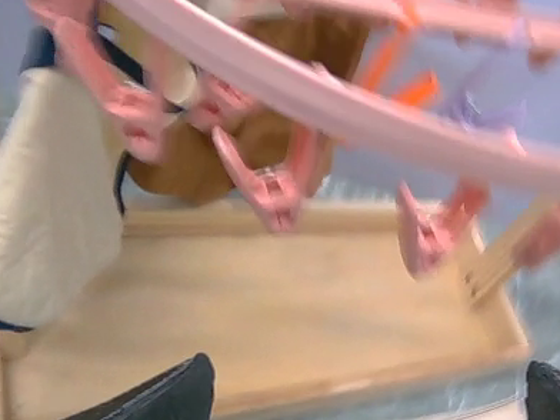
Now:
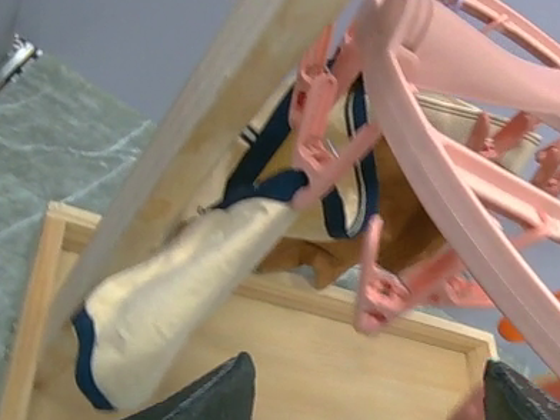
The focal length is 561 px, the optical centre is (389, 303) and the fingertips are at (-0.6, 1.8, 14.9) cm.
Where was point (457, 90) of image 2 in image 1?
out of view
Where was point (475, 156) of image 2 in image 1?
out of view
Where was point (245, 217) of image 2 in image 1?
[19, 95]
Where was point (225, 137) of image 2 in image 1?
out of view
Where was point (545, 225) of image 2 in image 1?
out of view
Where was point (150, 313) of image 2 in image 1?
out of view
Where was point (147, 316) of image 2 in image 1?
out of view
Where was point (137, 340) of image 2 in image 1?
out of view
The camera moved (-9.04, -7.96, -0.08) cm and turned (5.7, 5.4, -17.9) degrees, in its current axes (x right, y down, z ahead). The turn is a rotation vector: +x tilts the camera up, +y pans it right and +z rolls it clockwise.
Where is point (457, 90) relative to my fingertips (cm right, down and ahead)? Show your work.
Same point in image 1: out of view, so can't triangulate
Depth ~ 21.4 cm
Right of the camera = (x - centre x) * depth / focal length = (457 - 389) * 21.4 / 561 = 2.6 cm
Down from the camera = (y - centre y) * depth / focal length = (90 - 303) * 21.4 / 561 = -8.1 cm
Offset = (right, down, depth) - fingertips = (2.6, -8.1, 21.4) - (-0.6, 1.8, 14.9) = (3.2, -9.9, 6.5) cm
Between the fingers? no
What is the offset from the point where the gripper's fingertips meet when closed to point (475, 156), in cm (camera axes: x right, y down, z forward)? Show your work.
Same point in image 1: out of view, so can't triangulate
Depth ~ 18.9 cm
Right of the camera = (x - centre x) * depth / focal length = (475 - 389) * 18.9 / 561 = 2.9 cm
Down from the camera = (y - centre y) * depth / focal length = (156 - 303) * 18.9 / 561 = -5.0 cm
Offset = (right, down, depth) - fingertips = (2.9, -5.0, 18.9) - (-0.6, 1.8, 14.9) = (3.5, -6.8, 4.0) cm
Between the fingers? no
